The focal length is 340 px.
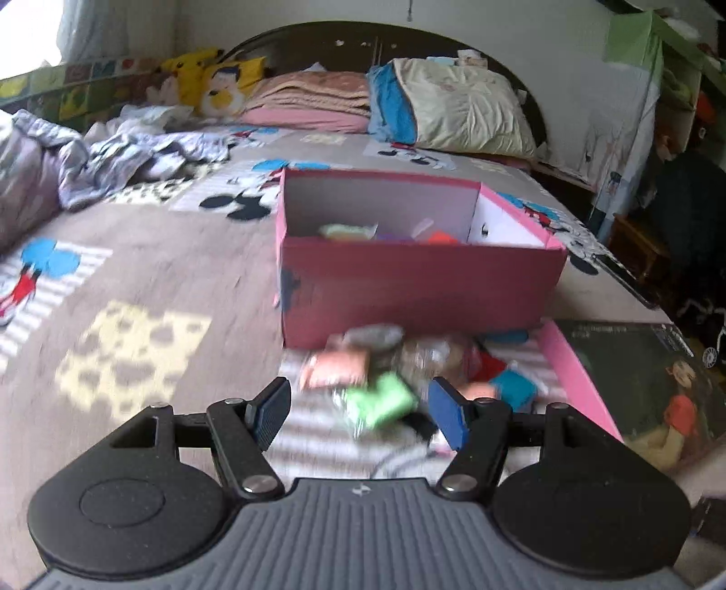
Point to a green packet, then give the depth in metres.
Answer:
(386,400), 0.242 metres

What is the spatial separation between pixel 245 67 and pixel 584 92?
1.859 meters

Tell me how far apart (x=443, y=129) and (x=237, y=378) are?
1.109m

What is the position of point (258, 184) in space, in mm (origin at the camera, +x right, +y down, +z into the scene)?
(-198, -231, 616)

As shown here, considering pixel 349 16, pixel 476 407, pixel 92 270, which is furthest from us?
pixel 349 16

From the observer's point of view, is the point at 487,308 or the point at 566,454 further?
the point at 487,308

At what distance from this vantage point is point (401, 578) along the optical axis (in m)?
0.037

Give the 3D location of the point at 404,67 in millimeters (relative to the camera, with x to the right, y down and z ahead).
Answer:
(187, -989, 1173)

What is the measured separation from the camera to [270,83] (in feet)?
4.186

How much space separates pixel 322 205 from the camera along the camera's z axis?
416mm

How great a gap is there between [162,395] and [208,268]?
18.7 centimetres

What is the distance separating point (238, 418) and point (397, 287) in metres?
0.196

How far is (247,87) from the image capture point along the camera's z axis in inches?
52.63

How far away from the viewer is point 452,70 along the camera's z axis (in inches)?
47.23

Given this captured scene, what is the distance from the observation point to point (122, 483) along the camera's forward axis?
0.163 feet

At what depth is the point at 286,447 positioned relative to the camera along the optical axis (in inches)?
8.52

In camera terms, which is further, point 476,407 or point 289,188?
point 289,188

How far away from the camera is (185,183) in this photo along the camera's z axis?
60.9cm
